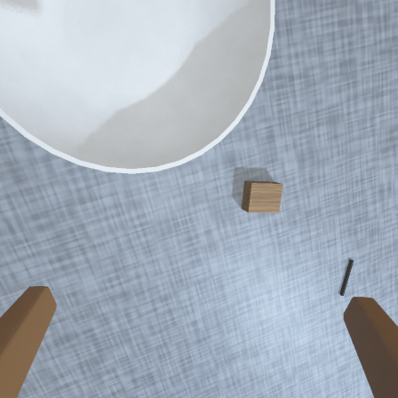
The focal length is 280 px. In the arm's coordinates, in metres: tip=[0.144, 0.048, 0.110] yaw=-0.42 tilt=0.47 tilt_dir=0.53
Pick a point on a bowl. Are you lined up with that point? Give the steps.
Bowl: pixel (114, 73)
Spot straight below the gripper: (153, 211)
Gap right in the image ≈ -0.025 m
Gap up in the image ≈ 0.103 m
Image right, in the arm's axes = (cos(yaw), sin(yaw)) = (cos(-0.42), sin(-0.42)) = (0.913, -0.408)
Image up, in the arm's axes = (-sin(yaw), cos(yaw)) = (0.408, 0.913)
Move = gap right × image right + gap up × image up = -0.025 × (0.913, -0.408) + 0.103 × (0.408, 0.913) = (0.019, 0.104) m
Goal = tip + move = (0.144, 0.048) + (0.019, 0.104) = (0.163, 0.152) m
Length of the move = √(0.019² + 0.104²) = 0.106 m
Lined up (within 0.02 m)? 0.106 ≥ 0.02, so no
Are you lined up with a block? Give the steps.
Block: pixel (261, 196)
Spot straight below the gripper: (153, 211)
Gap right in the image ≈ 0.091 m
Gap up in the image ≈ 0.012 m
Image right, in the arm's axes = (cos(yaw), sin(yaw)) = (cos(-0.42), sin(-0.42)) = (0.913, -0.408)
Image up, in the arm's axes = (-sin(yaw), cos(yaw)) = (0.408, 0.913)
Move = gap right × image right + gap up × image up = 0.091 × (0.913, -0.408) + 0.012 × (0.408, 0.913) = (0.088, -0.026) m
Goal = tip + move = (0.144, 0.048) + (0.088, -0.026) = (0.232, 0.022) m
Length of the move = √(0.088² + (-0.026)²) = 0.092 m
Lined up (within 0.02 m)? 0.092 ≥ 0.02, so no
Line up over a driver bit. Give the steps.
Driver bit: pixel (347, 277)
Spot straight below the gripper: (153, 211)
Gap right in the image ≈ 0.207 m
Gap up in the image ≈ -0.083 m
Image right, in the arm's axes = (cos(yaw), sin(yaw)) = (cos(-0.42), sin(-0.42)) = (0.913, -0.408)
Image up, in the arm's axes = (-sin(yaw), cos(yaw)) = (0.408, 0.913)
Move = gap right × image right + gap up × image up = 0.207 × (0.913, -0.408) + (-0.083) × (0.408, 0.913) = (0.155, -0.160) m
Goal = tip + move = (0.144, 0.048) + (0.155, -0.160) = (0.299, -0.112) m
Length of the move = √(0.155² + (-0.160)²) = 0.223 m
Lined up before the move (within 0.02 m)? 0.223 ≥ 0.02, so no
